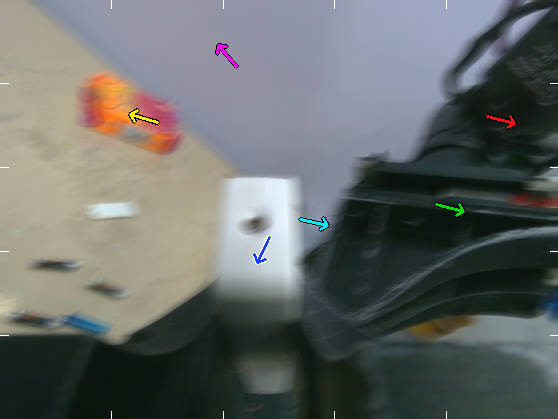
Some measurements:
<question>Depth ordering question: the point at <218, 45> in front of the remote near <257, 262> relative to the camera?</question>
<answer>no</answer>
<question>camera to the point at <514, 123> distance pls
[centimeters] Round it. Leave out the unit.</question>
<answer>19</answer>
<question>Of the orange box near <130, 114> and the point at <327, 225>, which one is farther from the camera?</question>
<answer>point at <327, 225></answer>
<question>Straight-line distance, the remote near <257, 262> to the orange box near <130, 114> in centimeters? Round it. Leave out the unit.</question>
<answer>58</answer>
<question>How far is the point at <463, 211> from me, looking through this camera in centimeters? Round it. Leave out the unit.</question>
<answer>15</answer>
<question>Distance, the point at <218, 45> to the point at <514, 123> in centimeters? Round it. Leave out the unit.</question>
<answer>63</answer>
